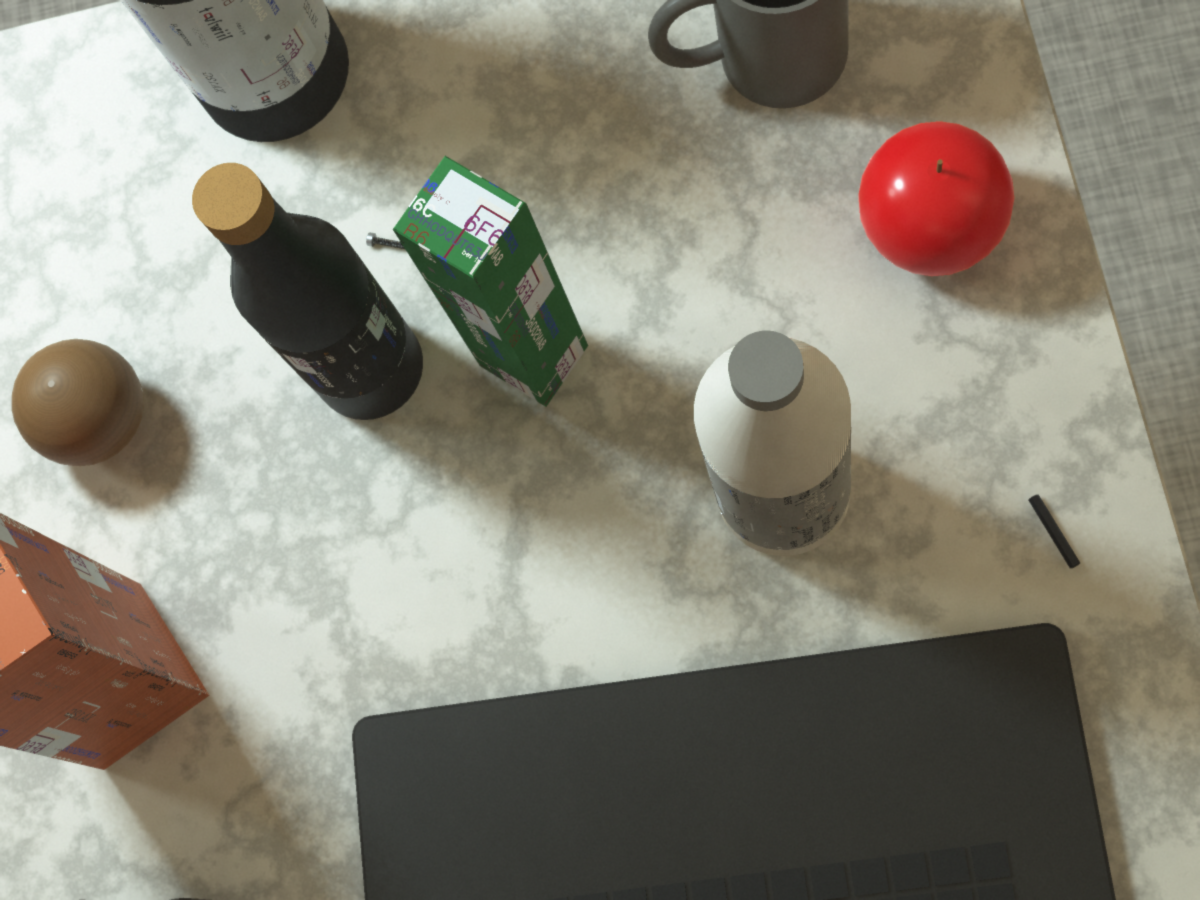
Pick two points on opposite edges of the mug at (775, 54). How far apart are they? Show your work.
Physical span ≈ 10.3 cm
Edge pixels: (654, 54), (847, 54)
Apparent span = 847 − 654 = 193 px
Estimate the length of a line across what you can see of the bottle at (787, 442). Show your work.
Physical span ≈ 6.4 cm
Edge pixels: (699, 442), (850, 442)
Apparent span = 850 − 699 = 151 px
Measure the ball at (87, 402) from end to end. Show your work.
Physical span ≈ 6.5 cm
Edge pixels: (11, 402), (143, 402)
Apparent span = 143 − 11 = 132 px
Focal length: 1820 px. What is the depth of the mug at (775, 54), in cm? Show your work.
Distance from the camera = focal length × physical span / apparent span = 1820 × 10.3 / 193 = 97.1 cm
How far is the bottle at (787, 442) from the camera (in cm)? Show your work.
Distance from the camera = focal length × physical span / apparent span = 1820 × 6.4 / 151 = 77.1 cm
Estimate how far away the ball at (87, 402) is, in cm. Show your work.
Distance from the camera = focal length × physical span / apparent span = 1820 × 6.5 / 132 = 89.6 cm
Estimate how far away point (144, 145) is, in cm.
102.3
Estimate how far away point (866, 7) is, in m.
0.987
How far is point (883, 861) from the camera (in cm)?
85.7
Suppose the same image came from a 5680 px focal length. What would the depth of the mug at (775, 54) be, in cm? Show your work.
Distance from the camera = focal length × physical span / apparent span = 5680 × 10.3 / 193 = 303.1 cm
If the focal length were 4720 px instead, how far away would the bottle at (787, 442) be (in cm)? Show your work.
Distance from the camera = focal length × physical span / apparent span = 4720 × 6.4 / 151 = 200.1 cm
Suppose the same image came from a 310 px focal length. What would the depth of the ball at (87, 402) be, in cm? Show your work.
Distance from the camera = focal length × physical span / apparent span = 310 × 6.5 / 132 = 15.3 cm
